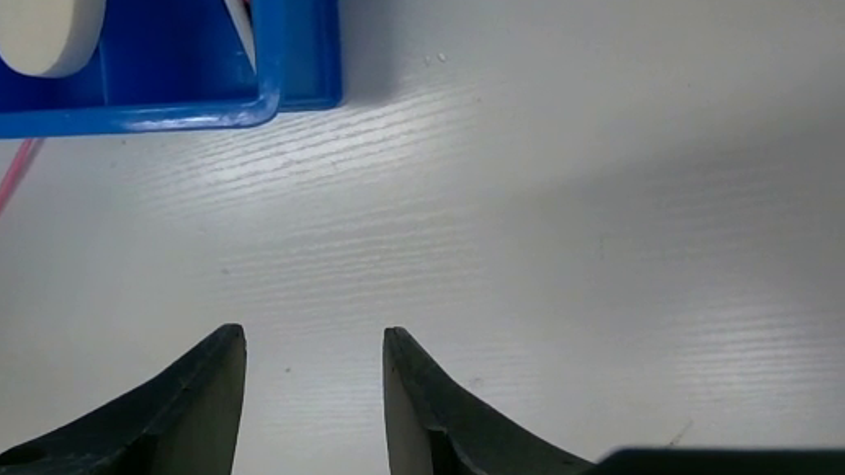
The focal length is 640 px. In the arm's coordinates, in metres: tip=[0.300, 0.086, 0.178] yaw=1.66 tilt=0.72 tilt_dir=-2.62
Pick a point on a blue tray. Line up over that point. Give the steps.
Blue tray: at (167, 67)
Going straight down, the gripper lands at: (448, 224)
Error right in the image ≈ -0.130 m
Error up in the image ≈ 0.071 m
Image right, in the arm's axes = (cos(yaw), sin(yaw)) = (cos(1.66), sin(1.66)) = (-0.089, 0.996)
Image up, in the arm's axes = (-sin(yaw), cos(yaw)) = (-0.996, -0.089)
Move = error right × image right + error up × image up = -0.130 × (-0.089, 0.996) + 0.071 × (-0.996, -0.089) = (-0.059, -0.136) m
Target = tip + move = (0.300, 0.086) + (-0.059, -0.136) = (0.241, -0.050) m
Length of the move = √((-0.059)² + (-0.136)²) = 0.148 m
Lined up before the move (within 0.02 m)? 0.148 ≥ 0.02, so no
